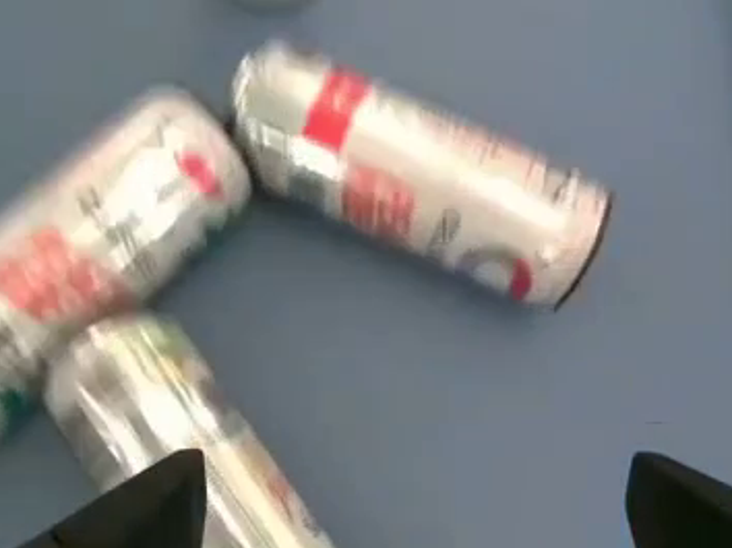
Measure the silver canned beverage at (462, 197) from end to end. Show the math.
Real span: about 15.1 cm
Edges: (234, 96), (591, 255)
Span in the image = sqrt((591 - 234)^2 + (255 - 96)^2) = 391 px
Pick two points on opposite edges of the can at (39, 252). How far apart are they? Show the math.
Real span: about 5.0 cm
Edges: (3, 211), (96, 317)
Span in the image = sqrt((96 - 3)^2 + (317 - 211)^2) = 141 px
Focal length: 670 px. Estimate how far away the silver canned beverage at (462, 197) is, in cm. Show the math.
Depth = focal length * real span / span in the image = 670 * 15.1 / 391 = 25.9 cm
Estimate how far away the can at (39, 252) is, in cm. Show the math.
Depth = focal length * real span / span in the image = 670 * 5.0 / 141 = 23.8 cm
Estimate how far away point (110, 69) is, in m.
0.309
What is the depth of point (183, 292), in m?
0.289
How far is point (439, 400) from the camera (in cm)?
29.2
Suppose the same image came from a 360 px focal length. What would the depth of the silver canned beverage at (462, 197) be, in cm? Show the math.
Depth = focal length * real span / span in the image = 360 * 15.1 / 391 = 13.9 cm
